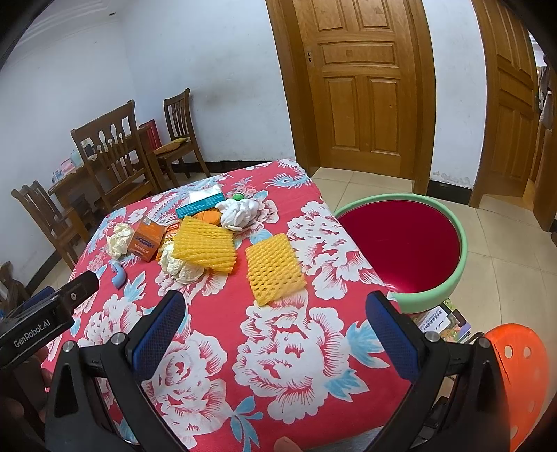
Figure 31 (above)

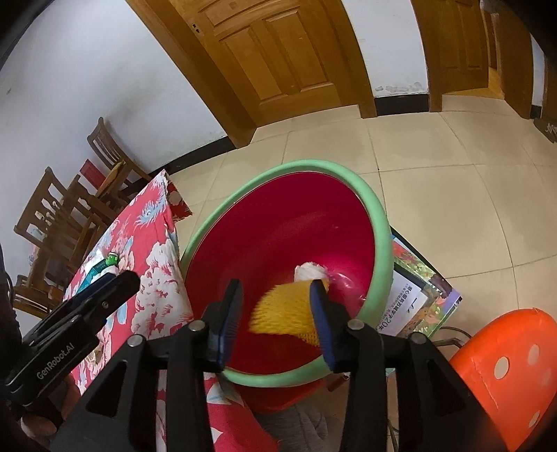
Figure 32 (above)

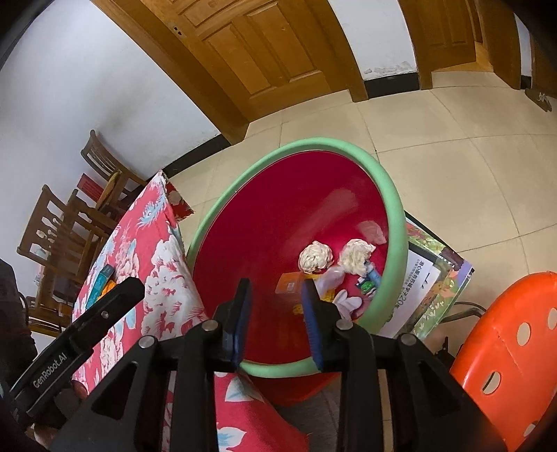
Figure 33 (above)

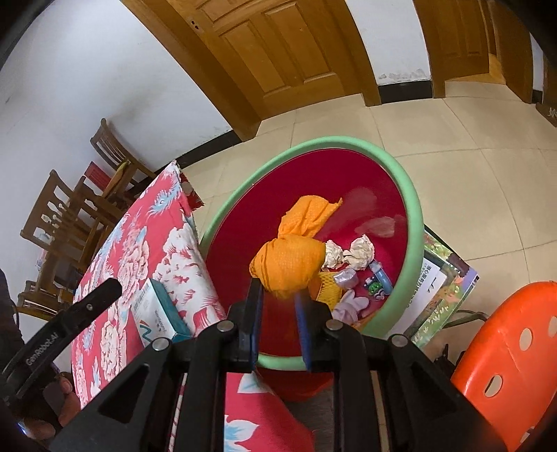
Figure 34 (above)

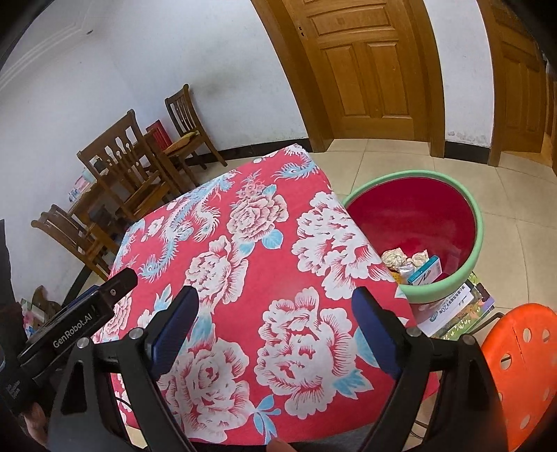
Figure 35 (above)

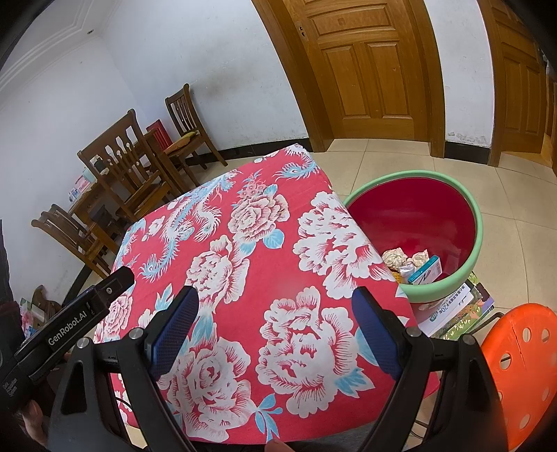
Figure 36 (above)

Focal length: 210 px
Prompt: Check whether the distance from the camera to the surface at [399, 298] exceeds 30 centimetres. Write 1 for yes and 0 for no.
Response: 0

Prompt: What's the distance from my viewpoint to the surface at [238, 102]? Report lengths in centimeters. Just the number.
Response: 151.5

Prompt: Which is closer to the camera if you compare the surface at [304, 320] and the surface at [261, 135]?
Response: surface at [304, 320]

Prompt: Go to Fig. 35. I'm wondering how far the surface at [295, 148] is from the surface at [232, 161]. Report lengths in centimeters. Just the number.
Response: 169.3

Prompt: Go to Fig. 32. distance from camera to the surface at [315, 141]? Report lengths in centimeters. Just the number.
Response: 114.3

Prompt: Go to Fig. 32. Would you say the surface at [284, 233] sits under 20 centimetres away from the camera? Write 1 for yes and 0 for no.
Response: 0

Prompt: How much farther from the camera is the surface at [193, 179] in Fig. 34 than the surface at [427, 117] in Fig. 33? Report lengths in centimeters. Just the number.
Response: 80.6

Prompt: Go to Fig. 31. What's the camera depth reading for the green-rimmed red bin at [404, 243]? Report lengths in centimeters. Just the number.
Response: 40.9

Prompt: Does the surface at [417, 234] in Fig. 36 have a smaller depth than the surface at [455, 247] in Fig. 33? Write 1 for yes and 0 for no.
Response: 1

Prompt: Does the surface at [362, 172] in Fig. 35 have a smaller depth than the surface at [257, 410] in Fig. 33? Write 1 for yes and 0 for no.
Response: 0

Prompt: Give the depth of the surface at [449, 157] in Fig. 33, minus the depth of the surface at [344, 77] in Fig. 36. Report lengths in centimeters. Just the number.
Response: -53.6

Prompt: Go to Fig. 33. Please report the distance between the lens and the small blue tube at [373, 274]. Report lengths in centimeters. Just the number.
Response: 35.2

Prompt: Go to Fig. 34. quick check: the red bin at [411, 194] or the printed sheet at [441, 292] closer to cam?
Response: red bin

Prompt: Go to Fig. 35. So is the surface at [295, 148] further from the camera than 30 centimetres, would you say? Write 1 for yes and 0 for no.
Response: 1

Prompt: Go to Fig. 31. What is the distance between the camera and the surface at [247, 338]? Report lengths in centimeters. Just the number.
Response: 19.2

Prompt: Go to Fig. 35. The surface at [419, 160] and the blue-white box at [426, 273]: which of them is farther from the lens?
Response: surface at [419, 160]

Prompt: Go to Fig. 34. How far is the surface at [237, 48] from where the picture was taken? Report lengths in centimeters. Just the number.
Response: 98.6

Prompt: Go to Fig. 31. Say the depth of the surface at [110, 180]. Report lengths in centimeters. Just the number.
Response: 94.8

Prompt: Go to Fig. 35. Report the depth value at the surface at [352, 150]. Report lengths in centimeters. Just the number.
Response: 142.0

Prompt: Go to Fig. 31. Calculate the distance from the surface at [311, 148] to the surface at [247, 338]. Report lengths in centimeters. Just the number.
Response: 157.4

